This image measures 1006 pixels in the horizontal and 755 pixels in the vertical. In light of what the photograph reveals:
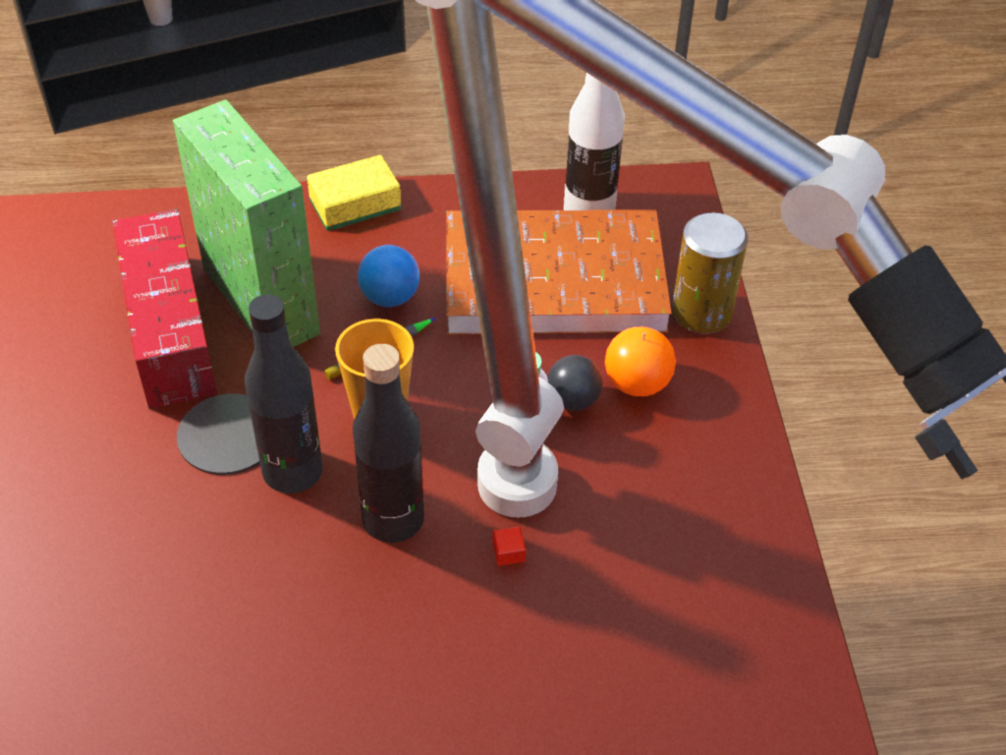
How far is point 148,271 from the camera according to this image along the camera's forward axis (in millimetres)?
1446

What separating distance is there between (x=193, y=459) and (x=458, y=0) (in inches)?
23.91

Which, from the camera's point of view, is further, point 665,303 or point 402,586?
point 665,303

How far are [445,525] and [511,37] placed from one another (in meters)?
2.24

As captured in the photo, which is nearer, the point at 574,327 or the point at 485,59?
the point at 485,59

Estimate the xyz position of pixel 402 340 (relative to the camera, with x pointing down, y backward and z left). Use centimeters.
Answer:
(-3.6, -136.8, 9.9)

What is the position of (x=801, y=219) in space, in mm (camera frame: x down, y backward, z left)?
(-116, -1029, -220)

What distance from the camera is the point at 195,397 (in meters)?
1.43

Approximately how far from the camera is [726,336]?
4.928ft

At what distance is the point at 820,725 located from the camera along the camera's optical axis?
1206 mm

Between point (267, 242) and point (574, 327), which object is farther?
point (574, 327)

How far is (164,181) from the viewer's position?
3.00m

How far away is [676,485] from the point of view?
1372mm

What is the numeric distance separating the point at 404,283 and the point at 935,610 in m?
1.29

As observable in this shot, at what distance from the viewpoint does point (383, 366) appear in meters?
1.16

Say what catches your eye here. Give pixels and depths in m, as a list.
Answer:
- box [163, 309]: 1.412 m

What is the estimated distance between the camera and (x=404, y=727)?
1198 millimetres

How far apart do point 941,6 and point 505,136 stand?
9.049 feet
